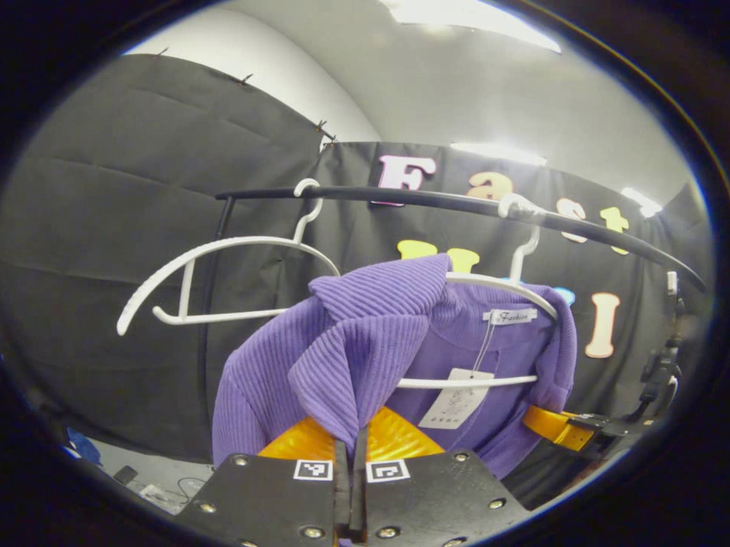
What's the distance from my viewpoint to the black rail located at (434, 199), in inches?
About 8.9 inches
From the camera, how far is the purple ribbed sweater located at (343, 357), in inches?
About 4.3 inches
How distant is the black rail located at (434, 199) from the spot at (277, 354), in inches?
About 8.2 inches
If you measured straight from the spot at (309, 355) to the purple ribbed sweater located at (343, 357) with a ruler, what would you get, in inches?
About 0.7 inches
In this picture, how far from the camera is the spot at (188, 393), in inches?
About 26.5 inches
